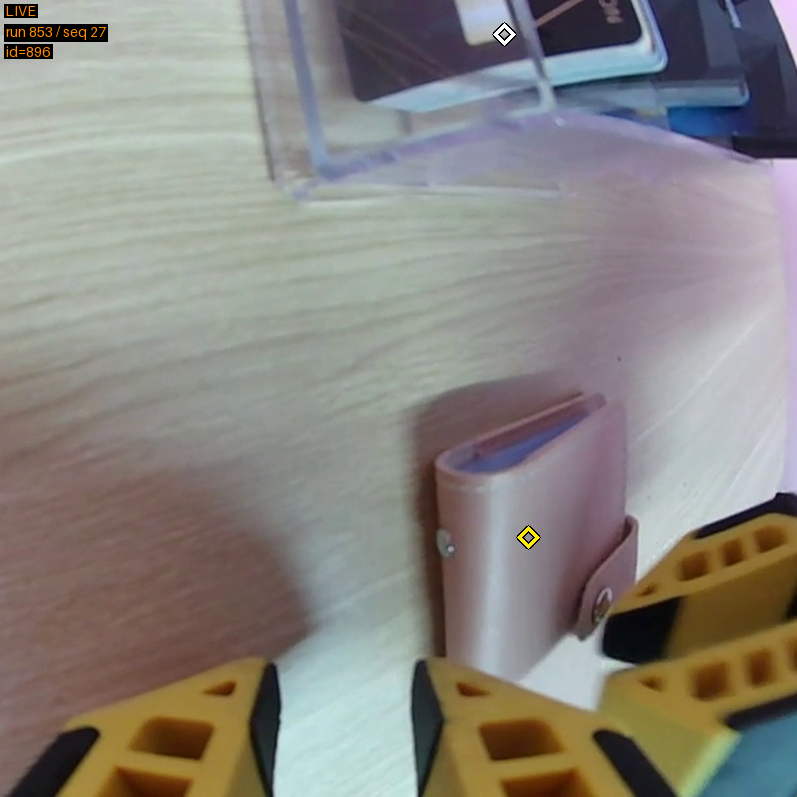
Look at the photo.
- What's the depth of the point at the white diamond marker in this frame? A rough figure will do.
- I'd estimate 7 centimetres.
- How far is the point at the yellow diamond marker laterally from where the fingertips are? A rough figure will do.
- Should be 4 centimetres right.
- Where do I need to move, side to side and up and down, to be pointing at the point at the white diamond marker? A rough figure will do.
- Go 2 centimetres right and 11 centimetres up.
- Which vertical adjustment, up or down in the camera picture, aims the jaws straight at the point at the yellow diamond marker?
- Up.
